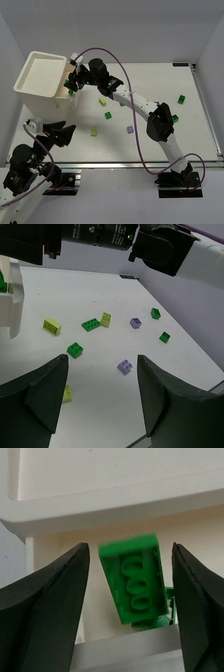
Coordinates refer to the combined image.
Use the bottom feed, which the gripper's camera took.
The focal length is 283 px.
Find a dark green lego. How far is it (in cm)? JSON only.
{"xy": [135, 579], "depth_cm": 16.0}
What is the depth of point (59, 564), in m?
0.110
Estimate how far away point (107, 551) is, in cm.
14.2
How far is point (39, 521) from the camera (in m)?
0.181
